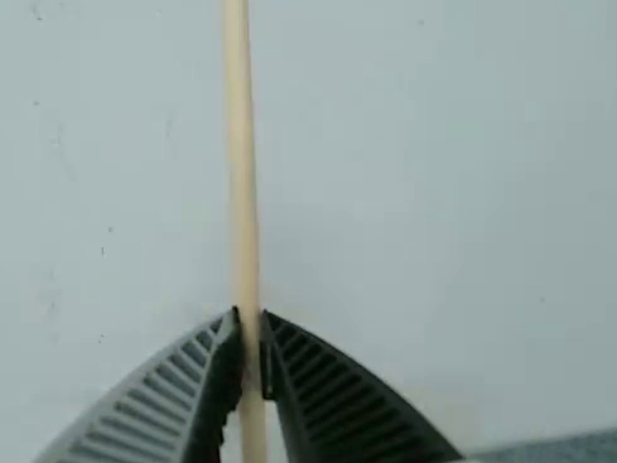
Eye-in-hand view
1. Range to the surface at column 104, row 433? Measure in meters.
The estimated depth of the surface at column 104, row 433 from the camera is 0.086 m.
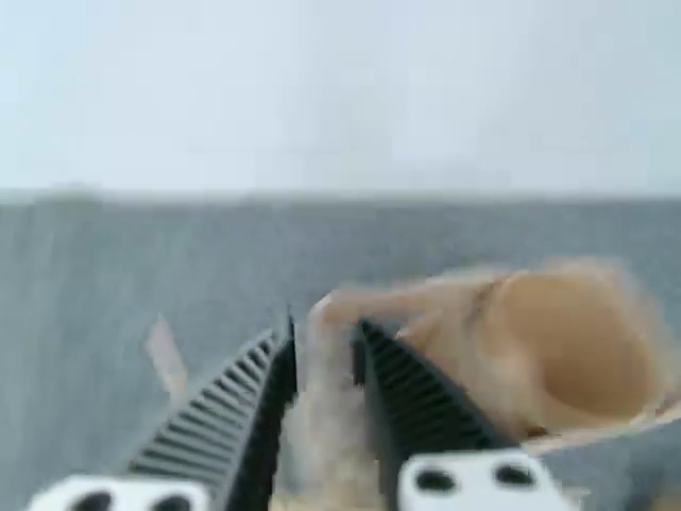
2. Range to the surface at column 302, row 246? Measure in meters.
The estimated depth of the surface at column 302, row 246 from the camera is 0.397 m.
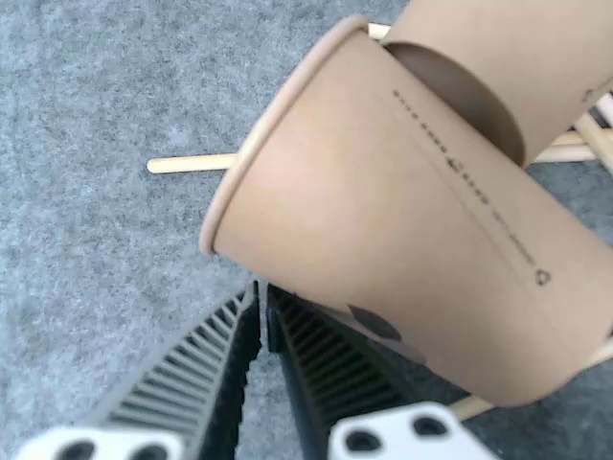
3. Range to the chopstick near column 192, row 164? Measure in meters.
The estimated depth of the chopstick near column 192, row 164 from the camera is 0.154 m.
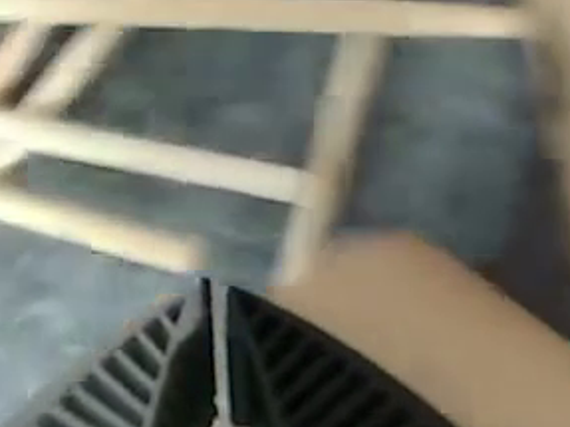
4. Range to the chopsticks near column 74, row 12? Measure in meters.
The estimated depth of the chopsticks near column 74, row 12 from the camera is 0.155 m.
